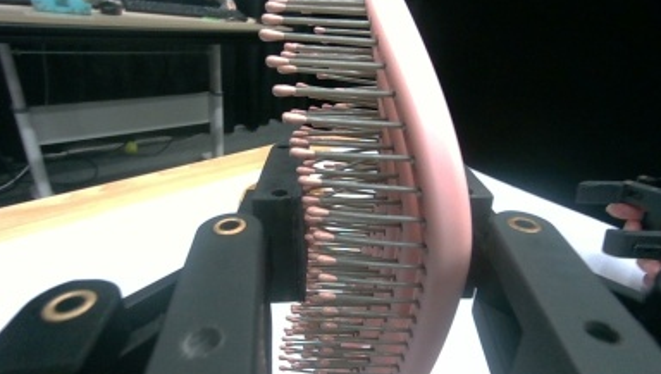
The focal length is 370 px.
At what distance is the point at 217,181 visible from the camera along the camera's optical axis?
1.588ft

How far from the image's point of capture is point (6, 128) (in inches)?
60.27

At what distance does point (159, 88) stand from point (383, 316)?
1.86m

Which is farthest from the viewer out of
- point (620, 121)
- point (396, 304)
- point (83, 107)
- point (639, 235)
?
point (83, 107)

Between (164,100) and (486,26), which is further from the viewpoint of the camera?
(164,100)

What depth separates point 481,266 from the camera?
8.4 centimetres

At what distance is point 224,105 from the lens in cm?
229.5

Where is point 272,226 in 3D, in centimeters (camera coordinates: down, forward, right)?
(0.9, 8.4, -1.3)

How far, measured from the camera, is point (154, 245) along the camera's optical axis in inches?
14.16

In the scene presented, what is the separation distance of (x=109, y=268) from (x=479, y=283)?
1.099ft

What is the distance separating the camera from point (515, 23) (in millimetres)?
1118

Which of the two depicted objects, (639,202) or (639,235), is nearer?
(639,235)

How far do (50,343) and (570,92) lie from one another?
1263 mm

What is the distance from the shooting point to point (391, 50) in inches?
3.19

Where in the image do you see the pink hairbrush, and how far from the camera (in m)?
(420,193), 0.076 m

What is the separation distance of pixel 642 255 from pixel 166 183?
50.8 centimetres

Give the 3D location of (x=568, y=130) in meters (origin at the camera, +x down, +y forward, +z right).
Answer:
(-0.165, 1.066, 0.691)

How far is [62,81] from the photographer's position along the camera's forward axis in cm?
144.9
